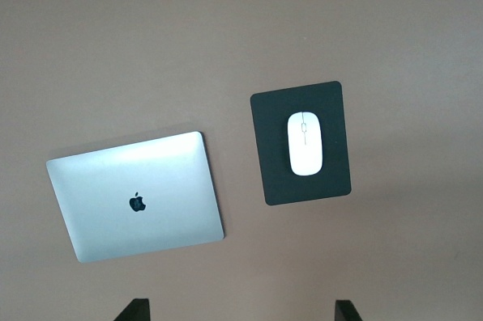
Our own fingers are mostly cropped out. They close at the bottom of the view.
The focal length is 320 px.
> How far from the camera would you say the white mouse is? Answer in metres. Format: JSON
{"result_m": 0.553}
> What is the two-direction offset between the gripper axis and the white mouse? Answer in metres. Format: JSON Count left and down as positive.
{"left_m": -0.086, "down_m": -0.127}
